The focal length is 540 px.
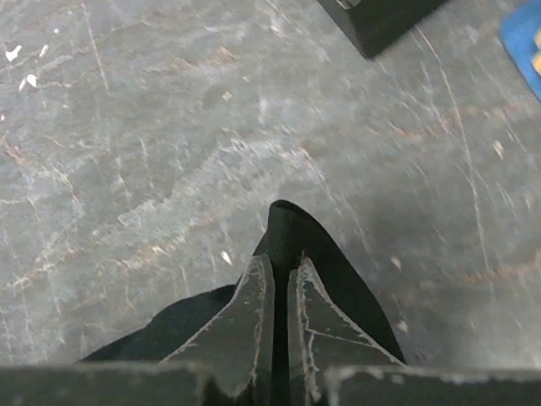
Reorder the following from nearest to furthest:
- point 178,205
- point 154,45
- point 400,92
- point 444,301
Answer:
point 444,301
point 400,92
point 178,205
point 154,45

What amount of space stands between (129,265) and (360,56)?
14.0 centimetres

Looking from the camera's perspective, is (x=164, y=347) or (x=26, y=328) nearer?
(x=164, y=347)

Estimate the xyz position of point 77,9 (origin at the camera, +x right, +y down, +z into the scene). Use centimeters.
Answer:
(-10.5, -10.6, 29.8)

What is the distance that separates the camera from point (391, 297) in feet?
0.67

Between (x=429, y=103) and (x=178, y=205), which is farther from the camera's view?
(x=178, y=205)

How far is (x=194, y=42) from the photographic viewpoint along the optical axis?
0.26 metres

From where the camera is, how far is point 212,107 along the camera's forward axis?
0.25m

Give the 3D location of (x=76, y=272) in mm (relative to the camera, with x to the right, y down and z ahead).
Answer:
(-93, 33, 260)

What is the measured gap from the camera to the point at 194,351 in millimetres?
84

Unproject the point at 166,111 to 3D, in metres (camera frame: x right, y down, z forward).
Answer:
(-0.050, -0.044, 0.260)

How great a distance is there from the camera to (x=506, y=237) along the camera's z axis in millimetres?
193

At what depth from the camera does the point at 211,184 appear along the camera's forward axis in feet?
0.80

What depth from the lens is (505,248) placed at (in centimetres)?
19.2

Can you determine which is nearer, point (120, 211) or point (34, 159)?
point (120, 211)

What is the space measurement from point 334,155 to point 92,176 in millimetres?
123

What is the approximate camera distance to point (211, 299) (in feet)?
0.75

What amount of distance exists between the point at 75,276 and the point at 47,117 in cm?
8.9

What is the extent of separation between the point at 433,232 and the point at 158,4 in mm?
181

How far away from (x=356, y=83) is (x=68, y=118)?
15.2 centimetres

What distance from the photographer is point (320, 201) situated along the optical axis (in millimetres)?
222

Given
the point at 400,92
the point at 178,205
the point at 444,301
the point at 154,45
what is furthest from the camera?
the point at 154,45

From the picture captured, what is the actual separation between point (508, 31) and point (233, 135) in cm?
12.1
